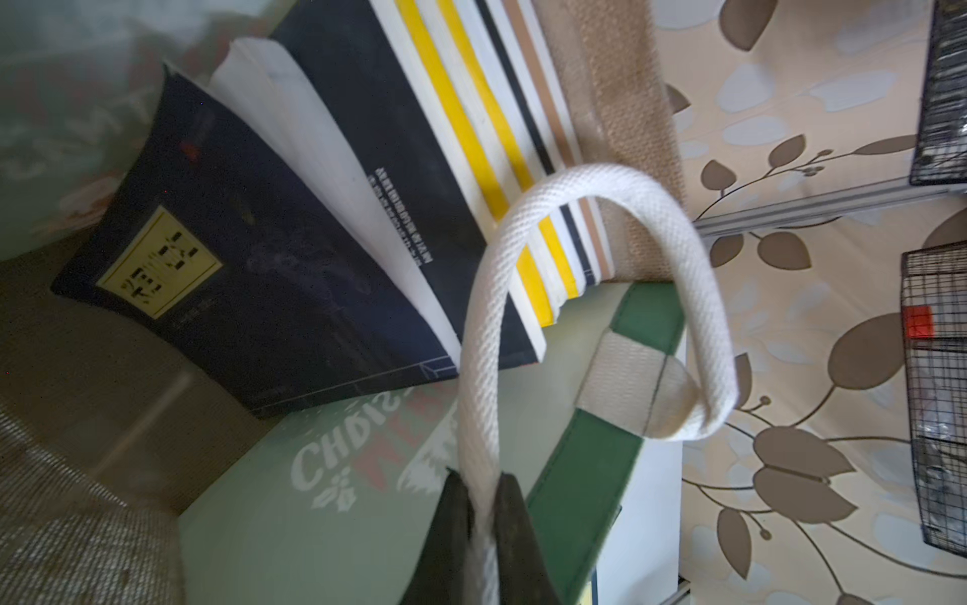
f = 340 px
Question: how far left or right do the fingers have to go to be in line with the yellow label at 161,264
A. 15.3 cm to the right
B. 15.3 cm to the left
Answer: B

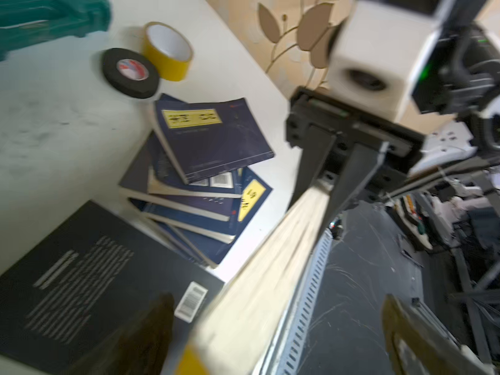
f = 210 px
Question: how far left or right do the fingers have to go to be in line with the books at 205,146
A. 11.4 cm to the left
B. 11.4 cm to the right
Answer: A

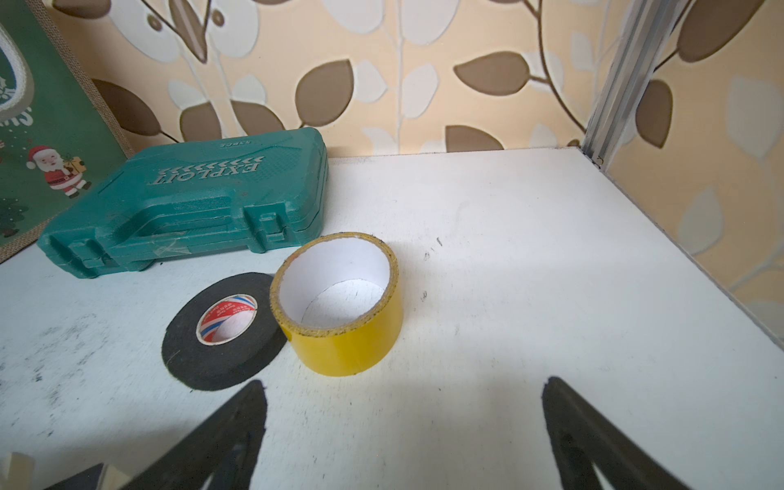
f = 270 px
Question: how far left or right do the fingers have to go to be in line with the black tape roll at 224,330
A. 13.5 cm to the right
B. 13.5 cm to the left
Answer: B

